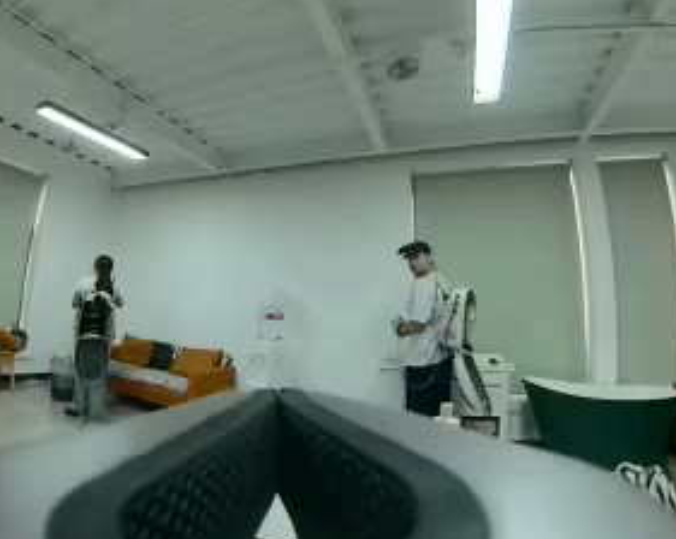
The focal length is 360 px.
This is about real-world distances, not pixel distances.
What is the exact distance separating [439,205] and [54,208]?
4.458m

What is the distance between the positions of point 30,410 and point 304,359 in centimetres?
259.0

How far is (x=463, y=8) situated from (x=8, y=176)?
190.75 inches

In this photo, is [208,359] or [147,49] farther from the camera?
[208,359]

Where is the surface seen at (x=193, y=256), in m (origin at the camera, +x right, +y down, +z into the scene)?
(-1.670, -0.129, 3.998)

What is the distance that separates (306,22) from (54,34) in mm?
1750

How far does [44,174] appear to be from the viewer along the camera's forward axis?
11.305 feet

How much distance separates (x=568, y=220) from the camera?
313.0cm

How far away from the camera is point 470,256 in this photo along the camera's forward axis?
3344mm

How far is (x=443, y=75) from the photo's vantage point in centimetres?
244.8

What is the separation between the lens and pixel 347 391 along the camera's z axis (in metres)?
3.368

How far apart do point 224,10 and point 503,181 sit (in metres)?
2.846

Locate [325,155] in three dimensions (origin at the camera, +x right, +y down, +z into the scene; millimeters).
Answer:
(-107, -1140, 3501)

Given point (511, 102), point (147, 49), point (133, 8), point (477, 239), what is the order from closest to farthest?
point (133, 8), point (147, 49), point (511, 102), point (477, 239)

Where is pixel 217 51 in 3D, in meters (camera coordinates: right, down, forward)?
(-0.797, -1.475, 2.091)

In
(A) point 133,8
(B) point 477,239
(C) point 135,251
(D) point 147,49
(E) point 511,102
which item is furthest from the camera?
(C) point 135,251

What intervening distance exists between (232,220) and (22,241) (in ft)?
8.598

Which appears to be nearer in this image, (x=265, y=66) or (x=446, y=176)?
(x=265, y=66)

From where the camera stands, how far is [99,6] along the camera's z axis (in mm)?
1516

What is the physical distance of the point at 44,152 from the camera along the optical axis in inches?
133.10

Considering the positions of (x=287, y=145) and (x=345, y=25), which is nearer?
(x=345, y=25)

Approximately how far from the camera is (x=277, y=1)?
1.690m

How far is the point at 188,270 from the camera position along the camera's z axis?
398.4 cm
